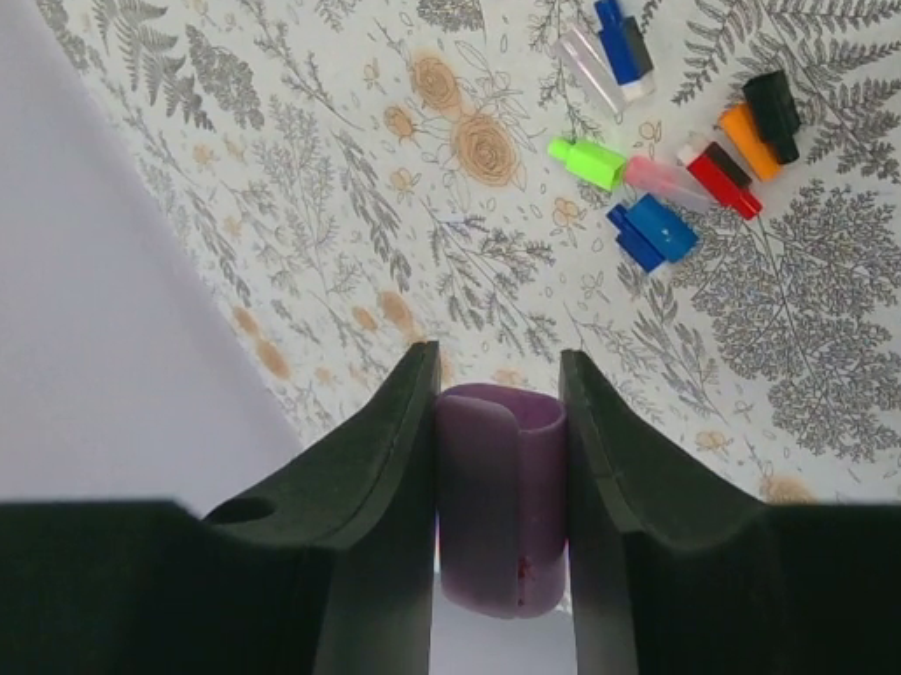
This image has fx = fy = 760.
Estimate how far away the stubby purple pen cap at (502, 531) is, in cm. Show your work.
Actual span ≈ 3.6 cm
Opposite edges: (502, 387), (502, 618)
Apparent span = 618 − 387 = 231 px
Depth = focal length × actual span ÷ apparent span = 760 × 3.6 ÷ 231 = 11.8 cm
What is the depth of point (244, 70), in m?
0.457
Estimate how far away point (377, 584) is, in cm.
6.9
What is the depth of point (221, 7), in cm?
43.6
